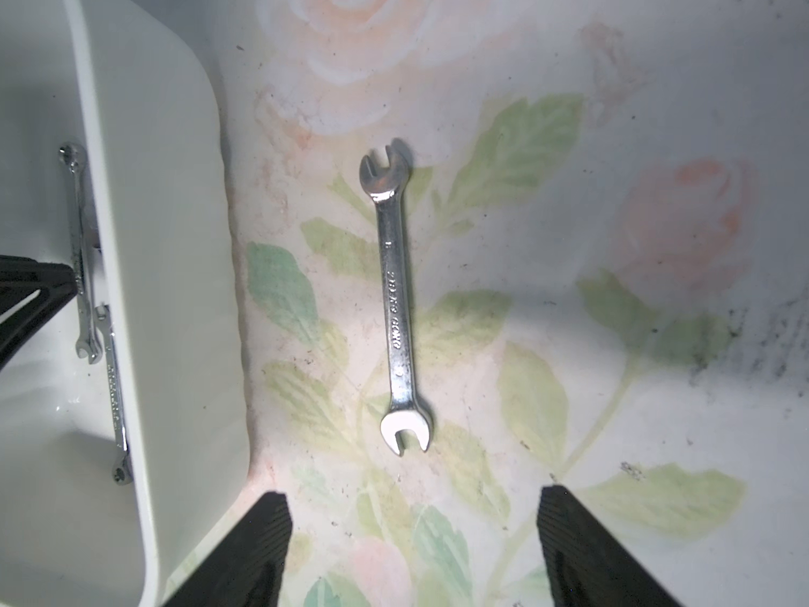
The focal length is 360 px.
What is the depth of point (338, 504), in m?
0.180
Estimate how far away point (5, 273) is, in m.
0.142
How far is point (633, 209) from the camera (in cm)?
12.8
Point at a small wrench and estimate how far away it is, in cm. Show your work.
Location: (383, 185)
Opposite edges: (384, 170), (406, 429)
Span in the image = √((406 − 384)² + (429 − 170)²) = 260 px
Actual span ≈ 10.5 cm
Distance from the camera = focal length × actual span / span in the image = 360 × 10.5 / 260 = 14.5 cm
